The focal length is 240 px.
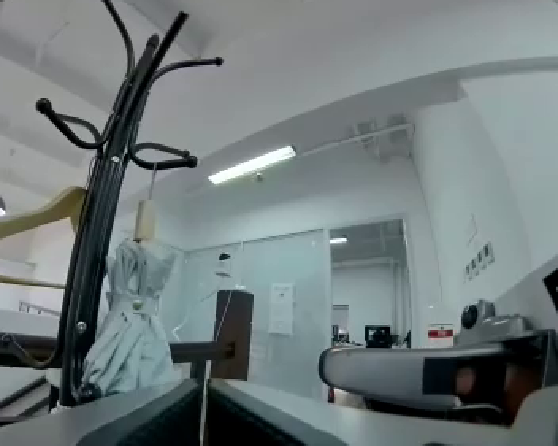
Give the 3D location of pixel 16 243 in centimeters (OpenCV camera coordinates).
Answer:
(-588.8, 19.7, 337.0)

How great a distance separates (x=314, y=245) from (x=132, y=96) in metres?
2.92

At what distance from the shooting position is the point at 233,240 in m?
3.55

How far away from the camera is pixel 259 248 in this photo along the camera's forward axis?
3.42 m

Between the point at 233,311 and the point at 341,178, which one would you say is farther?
the point at 341,178

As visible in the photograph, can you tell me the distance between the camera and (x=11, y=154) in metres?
2.33

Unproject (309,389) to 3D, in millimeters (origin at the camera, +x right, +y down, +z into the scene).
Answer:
(477, 1923, 2500)

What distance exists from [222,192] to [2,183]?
170.56 inches

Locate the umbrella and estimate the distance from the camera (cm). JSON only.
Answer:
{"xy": [132, 326], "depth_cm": 21.4}

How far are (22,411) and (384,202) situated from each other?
4.22m

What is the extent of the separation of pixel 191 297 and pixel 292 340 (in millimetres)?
1794

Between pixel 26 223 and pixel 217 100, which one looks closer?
pixel 26 223

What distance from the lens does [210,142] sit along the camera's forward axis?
162.8cm

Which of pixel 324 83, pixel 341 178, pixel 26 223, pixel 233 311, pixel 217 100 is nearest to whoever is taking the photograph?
pixel 26 223

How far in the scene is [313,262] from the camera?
10.087 feet

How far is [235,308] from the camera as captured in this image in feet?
3.69

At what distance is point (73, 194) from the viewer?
0.826 feet

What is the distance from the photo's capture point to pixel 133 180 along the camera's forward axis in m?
2.01
